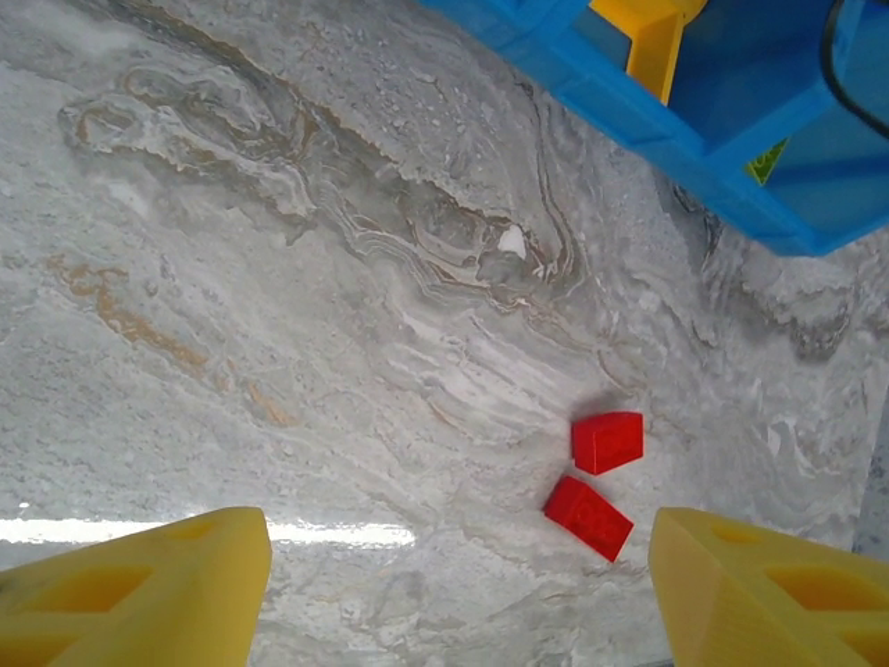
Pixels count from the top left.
Set the gripper width for the small red lego near x=575, y=506: how wide is it?
approximately 1.2 inches
